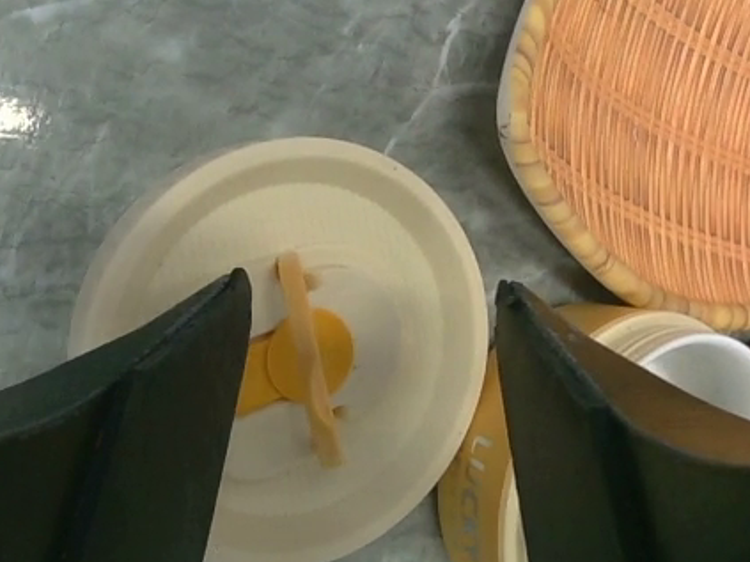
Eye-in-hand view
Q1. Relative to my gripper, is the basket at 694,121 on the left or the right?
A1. Right, that's it.

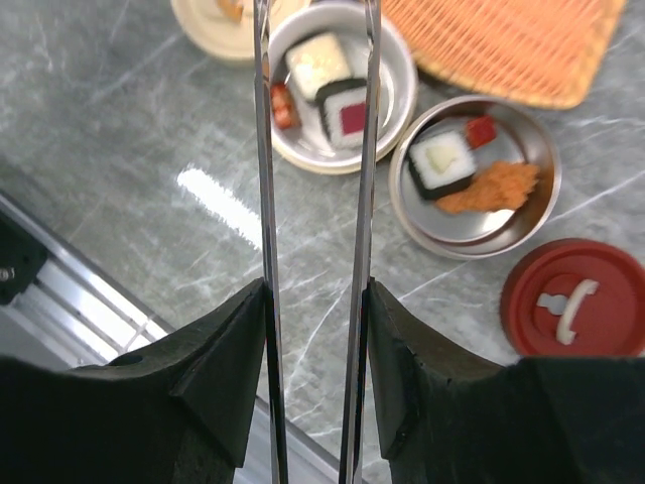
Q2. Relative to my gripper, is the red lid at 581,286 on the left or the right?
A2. Right, that's it.

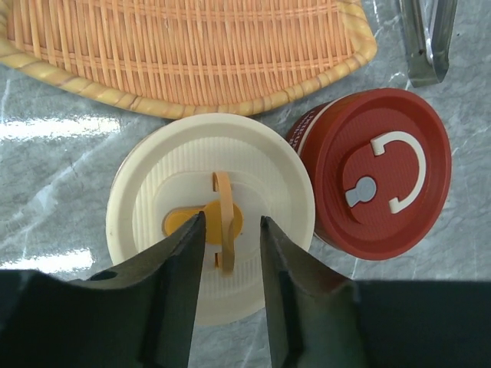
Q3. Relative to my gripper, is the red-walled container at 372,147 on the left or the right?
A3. Right, that's it.

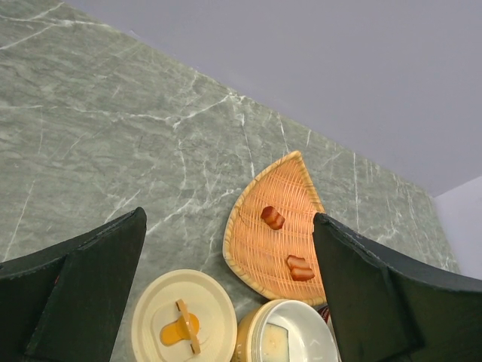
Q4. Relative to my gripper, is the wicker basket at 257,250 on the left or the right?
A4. Right, that's it.

